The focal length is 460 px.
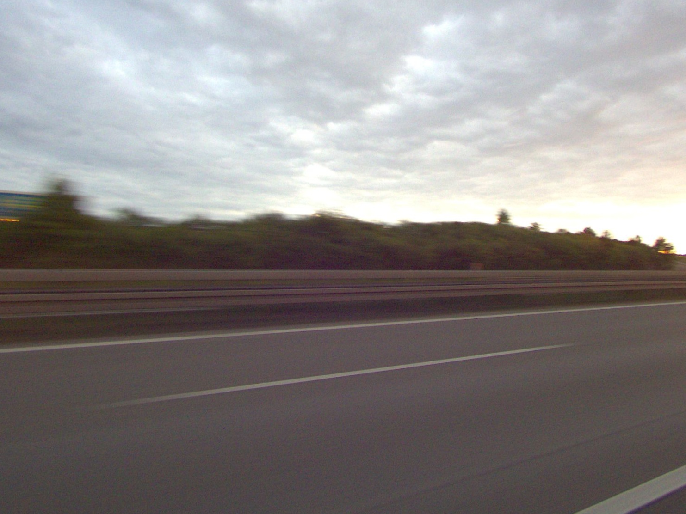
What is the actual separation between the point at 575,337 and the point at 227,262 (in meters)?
35.5

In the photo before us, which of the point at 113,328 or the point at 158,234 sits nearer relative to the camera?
the point at 113,328

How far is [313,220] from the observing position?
47.9 m

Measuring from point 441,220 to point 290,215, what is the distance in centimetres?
2299

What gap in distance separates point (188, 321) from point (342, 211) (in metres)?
37.2

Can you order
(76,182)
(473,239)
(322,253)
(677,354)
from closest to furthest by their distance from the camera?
1. (677,354)
2. (76,182)
3. (322,253)
4. (473,239)

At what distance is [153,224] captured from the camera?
3881 centimetres

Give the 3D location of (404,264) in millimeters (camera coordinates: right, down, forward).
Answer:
(6548, 734, 48263)

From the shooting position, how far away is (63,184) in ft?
100.0

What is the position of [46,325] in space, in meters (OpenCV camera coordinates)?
(-6.25, 1.39, 9.62)

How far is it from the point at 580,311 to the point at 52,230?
102 feet

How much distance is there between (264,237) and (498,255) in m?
28.6

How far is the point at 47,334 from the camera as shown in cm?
825

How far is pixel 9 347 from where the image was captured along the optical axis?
734 centimetres

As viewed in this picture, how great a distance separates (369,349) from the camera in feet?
25.0

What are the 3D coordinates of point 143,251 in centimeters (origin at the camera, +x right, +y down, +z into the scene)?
(-1500, -42, 3430)

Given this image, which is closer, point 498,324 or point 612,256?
point 498,324

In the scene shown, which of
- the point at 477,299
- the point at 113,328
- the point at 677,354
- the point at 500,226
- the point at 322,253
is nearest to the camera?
the point at 677,354

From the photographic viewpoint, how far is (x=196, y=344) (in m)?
7.81

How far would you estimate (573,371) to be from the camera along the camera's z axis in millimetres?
6378

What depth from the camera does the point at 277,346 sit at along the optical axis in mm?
7812

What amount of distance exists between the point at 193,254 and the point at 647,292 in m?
29.5
